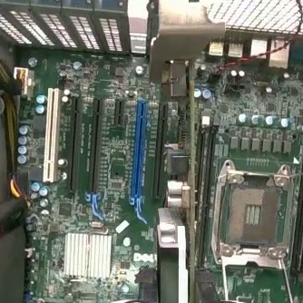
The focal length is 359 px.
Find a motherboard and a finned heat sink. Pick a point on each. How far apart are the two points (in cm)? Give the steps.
Motherboard: at (101, 87), depth ≈ 34.1 cm
Finned heat sink: at (88, 254), depth ≈ 34.7 cm
Offset in the image plane ≈ 16.1 cm
Depth offset = 34.7 - 34.1 = 0.6 cm
Distance = √(offset in the image plane² + depth offset²) = √(16.1² + 0.6²) = 16.1 cm
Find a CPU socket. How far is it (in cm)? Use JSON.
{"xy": [251, 213], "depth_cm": 35.2}
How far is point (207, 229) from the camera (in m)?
0.352
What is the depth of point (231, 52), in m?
0.326
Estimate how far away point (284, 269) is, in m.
0.335
